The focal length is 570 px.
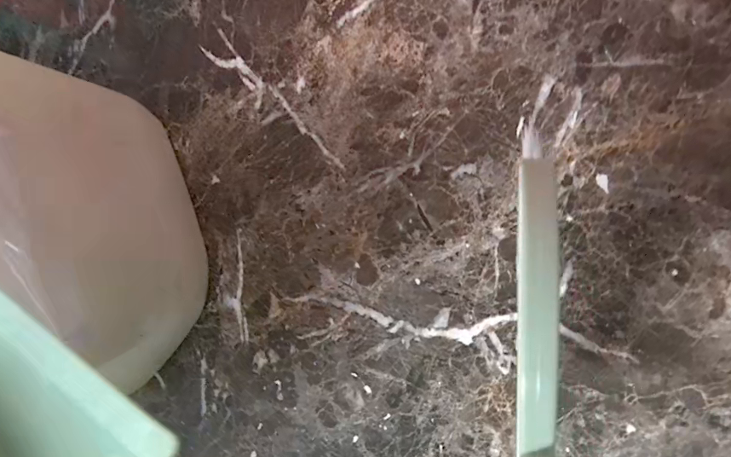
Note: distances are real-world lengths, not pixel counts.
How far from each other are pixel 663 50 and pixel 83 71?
51.9cm

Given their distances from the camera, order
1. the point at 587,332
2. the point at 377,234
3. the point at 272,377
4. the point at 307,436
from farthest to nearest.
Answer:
1. the point at 272,377
2. the point at 307,436
3. the point at 377,234
4. the point at 587,332

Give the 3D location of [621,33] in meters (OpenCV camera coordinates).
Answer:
(0.104, -0.074, 0.232)

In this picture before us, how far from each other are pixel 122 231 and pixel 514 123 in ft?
0.838

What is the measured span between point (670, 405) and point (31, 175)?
1.139 feet

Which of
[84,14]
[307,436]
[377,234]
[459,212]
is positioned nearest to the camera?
[459,212]

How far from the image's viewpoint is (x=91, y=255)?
386 mm

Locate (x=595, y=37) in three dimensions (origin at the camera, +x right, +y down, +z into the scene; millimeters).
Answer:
(96, -74, 240)

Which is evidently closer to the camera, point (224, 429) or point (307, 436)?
point (307, 436)

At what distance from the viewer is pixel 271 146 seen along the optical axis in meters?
0.403

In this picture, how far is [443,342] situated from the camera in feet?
0.935

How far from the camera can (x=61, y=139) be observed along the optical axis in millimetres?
410

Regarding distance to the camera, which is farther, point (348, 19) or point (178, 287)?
point (178, 287)

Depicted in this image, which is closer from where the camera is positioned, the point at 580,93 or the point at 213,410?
the point at 580,93

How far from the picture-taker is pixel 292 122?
1.275ft

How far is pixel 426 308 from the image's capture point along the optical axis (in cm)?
29.6

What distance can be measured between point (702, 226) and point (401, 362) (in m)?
0.167

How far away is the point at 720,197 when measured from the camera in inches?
7.57

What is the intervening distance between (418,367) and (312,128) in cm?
15.2

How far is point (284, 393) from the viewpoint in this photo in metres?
0.377

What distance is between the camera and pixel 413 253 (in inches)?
12.02

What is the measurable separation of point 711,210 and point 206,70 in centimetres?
36.2

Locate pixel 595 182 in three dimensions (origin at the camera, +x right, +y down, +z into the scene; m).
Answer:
(0.096, -0.019, 0.232)
